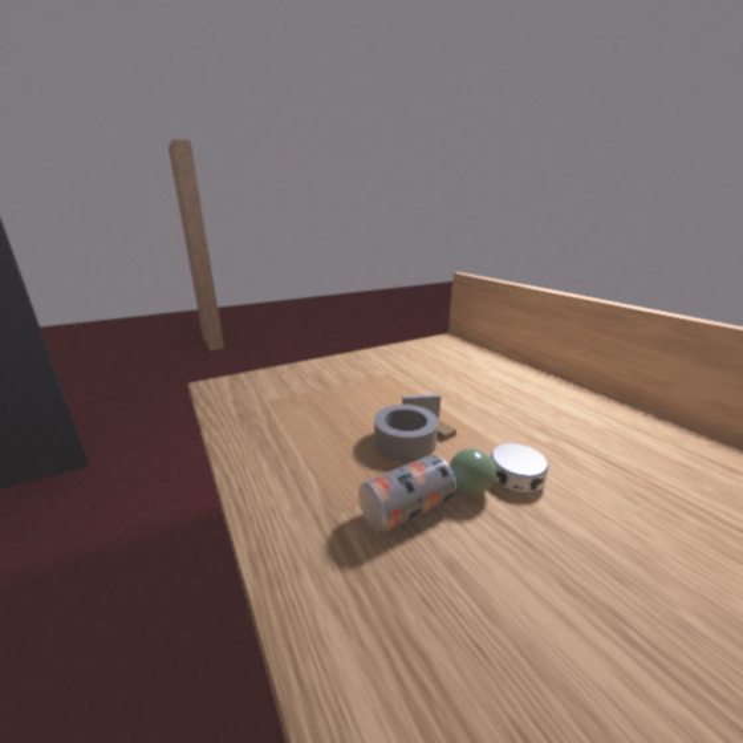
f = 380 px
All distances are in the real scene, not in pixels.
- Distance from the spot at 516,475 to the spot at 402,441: 17.8 cm
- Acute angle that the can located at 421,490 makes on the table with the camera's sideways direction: 32 deg
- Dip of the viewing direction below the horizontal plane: 23 deg
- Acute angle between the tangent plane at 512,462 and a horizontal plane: 0 deg
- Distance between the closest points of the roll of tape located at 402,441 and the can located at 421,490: 5.4 cm
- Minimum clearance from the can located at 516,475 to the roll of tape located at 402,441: 9.3 cm
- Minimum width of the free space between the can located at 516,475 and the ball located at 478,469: 1.0 cm
